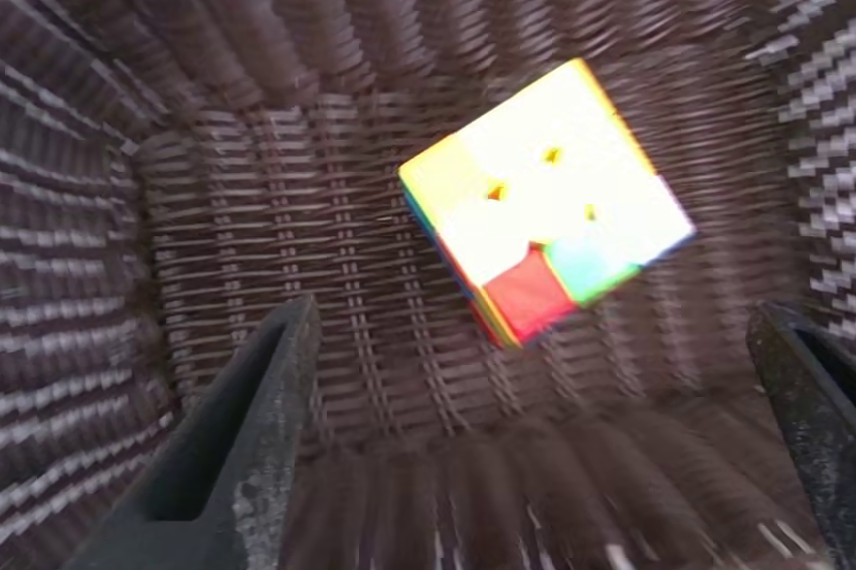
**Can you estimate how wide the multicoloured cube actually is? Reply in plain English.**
My estimate is 2.5 inches.

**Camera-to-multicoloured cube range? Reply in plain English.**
Somewhere near 7.1 inches.

